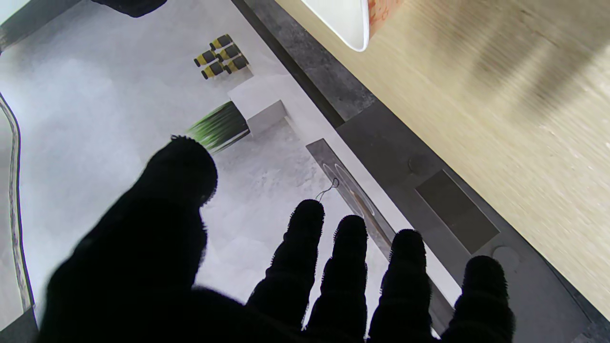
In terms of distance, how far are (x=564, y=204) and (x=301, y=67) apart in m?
0.45

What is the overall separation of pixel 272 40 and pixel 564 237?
0.57 m

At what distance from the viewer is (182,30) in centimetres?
59.8

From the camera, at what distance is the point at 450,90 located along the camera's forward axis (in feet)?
0.83

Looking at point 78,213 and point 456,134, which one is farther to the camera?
point 78,213

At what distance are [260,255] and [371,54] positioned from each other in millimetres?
343

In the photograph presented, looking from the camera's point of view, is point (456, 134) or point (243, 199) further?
point (243, 199)

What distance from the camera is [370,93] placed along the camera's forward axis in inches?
18.77

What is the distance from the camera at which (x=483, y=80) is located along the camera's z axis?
0.20m

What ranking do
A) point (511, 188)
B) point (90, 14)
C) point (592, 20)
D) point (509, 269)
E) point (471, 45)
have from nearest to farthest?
point (592, 20) → point (471, 45) → point (511, 188) → point (509, 269) → point (90, 14)

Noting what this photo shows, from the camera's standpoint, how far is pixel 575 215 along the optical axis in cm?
22.0

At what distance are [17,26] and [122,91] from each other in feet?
1.43

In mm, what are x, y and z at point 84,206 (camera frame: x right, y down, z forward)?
(-430, 60, 494)

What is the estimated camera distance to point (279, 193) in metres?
0.45

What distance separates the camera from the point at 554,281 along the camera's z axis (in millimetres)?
347

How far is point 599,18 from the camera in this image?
0.368ft

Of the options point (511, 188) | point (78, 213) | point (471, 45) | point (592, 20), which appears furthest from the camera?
point (78, 213)

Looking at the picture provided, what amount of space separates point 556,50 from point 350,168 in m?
0.32

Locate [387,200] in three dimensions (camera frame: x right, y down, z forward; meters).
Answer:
(0.126, 0.040, 0.416)

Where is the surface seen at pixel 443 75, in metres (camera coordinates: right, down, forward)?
(0.126, -0.094, 0.244)

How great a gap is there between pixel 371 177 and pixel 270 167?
176 mm

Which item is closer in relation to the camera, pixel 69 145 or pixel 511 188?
pixel 511 188

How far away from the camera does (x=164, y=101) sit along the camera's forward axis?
54.4cm
